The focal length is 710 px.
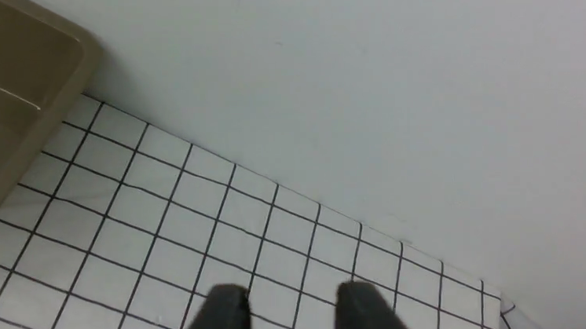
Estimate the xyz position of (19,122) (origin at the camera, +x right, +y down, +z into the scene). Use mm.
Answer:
(-265, -41, 682)

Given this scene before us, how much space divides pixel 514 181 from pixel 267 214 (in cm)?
24.3

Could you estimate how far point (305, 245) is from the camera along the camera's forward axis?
28.51 inches

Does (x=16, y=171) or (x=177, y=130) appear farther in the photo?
(x=177, y=130)

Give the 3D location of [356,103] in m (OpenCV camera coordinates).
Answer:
(0.058, -0.057, 0.658)

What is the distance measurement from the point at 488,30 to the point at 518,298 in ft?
1.174

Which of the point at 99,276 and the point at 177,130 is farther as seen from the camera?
the point at 177,130

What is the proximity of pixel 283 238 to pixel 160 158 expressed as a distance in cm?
15.0

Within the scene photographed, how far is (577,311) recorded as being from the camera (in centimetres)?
79.8

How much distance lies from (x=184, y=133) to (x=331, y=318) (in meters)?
0.241

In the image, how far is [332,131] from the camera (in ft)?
2.267

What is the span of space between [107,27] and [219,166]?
0.183 meters

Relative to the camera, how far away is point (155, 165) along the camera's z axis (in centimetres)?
71.4

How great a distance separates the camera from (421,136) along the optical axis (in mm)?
668

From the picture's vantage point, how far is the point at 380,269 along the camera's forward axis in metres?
0.743

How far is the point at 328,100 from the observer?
2.180 feet

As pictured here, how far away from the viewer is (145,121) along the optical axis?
0.742 meters

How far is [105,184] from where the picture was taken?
2.219 feet

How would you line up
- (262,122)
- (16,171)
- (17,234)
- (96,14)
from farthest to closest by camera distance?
(262,122) → (96,14) → (17,234) → (16,171)

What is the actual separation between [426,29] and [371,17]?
46 millimetres

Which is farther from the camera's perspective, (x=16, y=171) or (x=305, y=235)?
(x=305, y=235)

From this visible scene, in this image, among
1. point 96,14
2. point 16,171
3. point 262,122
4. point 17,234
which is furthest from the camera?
point 262,122

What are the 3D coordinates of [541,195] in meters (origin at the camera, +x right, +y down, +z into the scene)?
(0.237, 0.030, 0.689)
